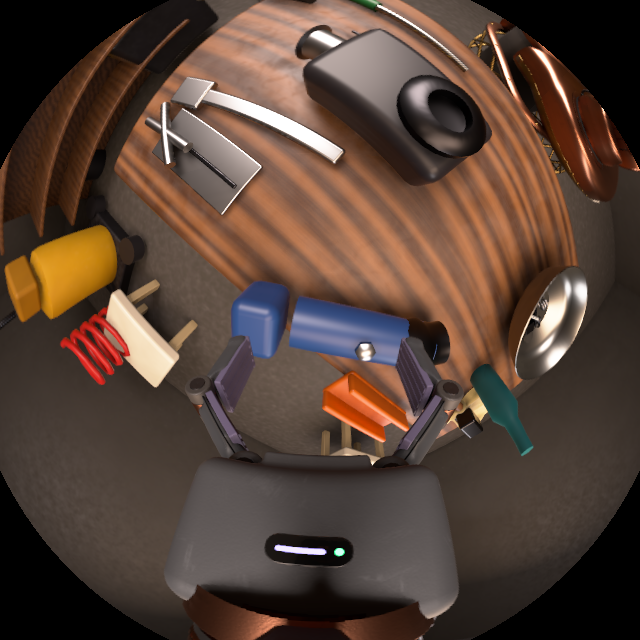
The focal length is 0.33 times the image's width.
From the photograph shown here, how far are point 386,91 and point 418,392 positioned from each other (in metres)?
0.284

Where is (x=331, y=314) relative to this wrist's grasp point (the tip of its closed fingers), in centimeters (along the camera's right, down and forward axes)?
(1.3, -2.8, 15.8)

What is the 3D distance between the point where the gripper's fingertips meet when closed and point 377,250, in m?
0.228

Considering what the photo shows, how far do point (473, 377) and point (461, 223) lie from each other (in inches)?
14.08

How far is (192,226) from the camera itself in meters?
0.294

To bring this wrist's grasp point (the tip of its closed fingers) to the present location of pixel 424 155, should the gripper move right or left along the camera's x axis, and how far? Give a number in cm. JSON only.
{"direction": "right", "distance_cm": 10.9}

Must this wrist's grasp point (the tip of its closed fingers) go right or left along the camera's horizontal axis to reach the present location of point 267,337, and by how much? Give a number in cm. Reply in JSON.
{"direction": "left", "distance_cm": 7.2}

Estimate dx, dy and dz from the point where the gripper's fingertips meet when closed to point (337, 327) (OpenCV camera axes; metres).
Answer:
(0.021, -0.011, 0.153)

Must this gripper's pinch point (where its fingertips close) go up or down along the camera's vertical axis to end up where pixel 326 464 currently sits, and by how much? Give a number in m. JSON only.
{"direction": "down", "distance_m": 0.021}

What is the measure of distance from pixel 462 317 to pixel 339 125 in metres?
0.392

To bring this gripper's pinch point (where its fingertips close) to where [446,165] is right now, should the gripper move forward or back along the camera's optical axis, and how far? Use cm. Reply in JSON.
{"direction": "forward", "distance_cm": 2.9}

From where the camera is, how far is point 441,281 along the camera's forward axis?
319 mm

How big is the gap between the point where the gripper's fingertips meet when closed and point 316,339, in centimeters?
15.7

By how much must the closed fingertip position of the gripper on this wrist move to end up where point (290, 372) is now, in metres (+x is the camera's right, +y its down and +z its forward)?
(-0.209, 0.345, 1.311)

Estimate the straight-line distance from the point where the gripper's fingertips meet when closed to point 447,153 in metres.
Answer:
0.233

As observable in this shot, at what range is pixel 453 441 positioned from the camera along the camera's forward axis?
1934 mm

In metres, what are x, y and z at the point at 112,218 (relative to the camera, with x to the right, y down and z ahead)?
(-1.502, -0.734, 0.884)

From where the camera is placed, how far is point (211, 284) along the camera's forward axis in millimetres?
1151

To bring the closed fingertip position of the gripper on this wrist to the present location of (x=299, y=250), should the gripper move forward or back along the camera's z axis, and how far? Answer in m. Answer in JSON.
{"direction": "forward", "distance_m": 0.177}

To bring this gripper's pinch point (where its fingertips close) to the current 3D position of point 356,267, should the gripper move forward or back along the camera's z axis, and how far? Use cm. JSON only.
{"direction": "forward", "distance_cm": 18.5}
